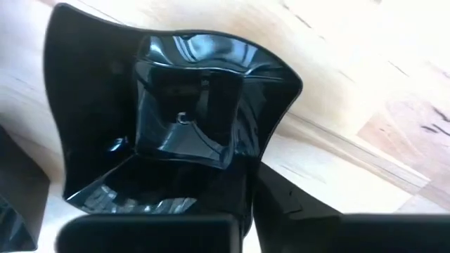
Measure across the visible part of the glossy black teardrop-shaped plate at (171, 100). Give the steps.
Actual size ≈ 11.2 cm
Opposite edges: (50, 103), (266, 143)
Size in the image = sqrt((266 - 50)^2 + (143 - 103)^2) = 220 px
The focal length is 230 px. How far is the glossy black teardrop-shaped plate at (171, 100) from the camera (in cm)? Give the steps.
Distance from the camera = focal length * actual size / size in the image = 230 * 11.2 / 220 = 11.7 cm
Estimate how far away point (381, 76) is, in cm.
10.8
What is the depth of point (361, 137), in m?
0.120
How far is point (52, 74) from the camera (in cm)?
11.3
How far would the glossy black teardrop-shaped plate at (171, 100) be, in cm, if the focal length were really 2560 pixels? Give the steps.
Distance from the camera = focal length * actual size / size in the image = 2560 * 11.2 / 220 = 130.3 cm
